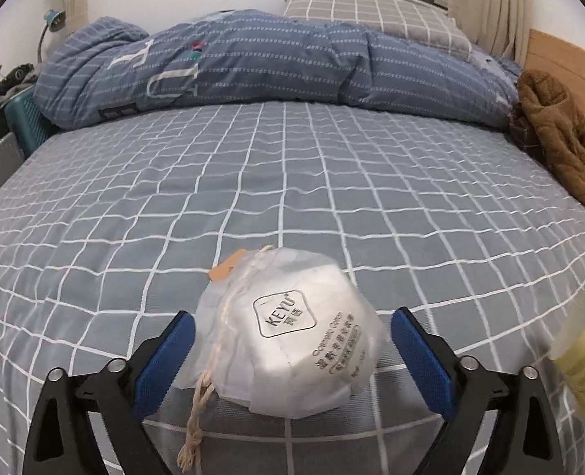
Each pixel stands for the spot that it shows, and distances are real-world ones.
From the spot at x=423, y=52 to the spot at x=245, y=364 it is seventy-three centimetres.
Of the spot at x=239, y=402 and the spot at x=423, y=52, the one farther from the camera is the spot at x=423, y=52.
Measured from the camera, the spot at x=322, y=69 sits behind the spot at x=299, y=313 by thirty-five centimetres.
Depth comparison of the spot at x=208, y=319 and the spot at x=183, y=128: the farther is the spot at x=183, y=128.
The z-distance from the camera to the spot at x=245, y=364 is ten centimetres.
